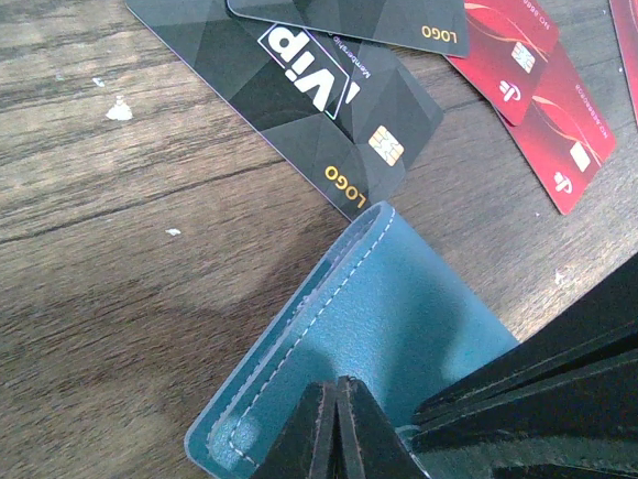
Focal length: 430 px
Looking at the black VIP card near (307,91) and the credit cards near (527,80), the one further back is the credit cards.
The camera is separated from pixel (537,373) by 3.2 inches.
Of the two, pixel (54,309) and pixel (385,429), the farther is pixel (54,309).
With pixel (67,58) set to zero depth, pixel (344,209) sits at 1.0 inches.
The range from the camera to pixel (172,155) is 4.2 inches.
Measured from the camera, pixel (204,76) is 4.4 inches away.
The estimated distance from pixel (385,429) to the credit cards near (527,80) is 5.9 inches.
